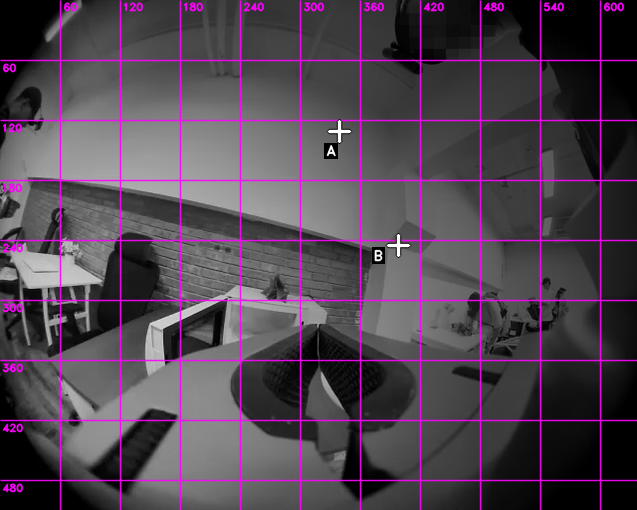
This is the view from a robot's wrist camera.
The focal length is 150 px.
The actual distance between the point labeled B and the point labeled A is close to 1092 millimetres.
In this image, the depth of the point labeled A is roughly 1095 millimetres.
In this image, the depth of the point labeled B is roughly 1089 millimetres.
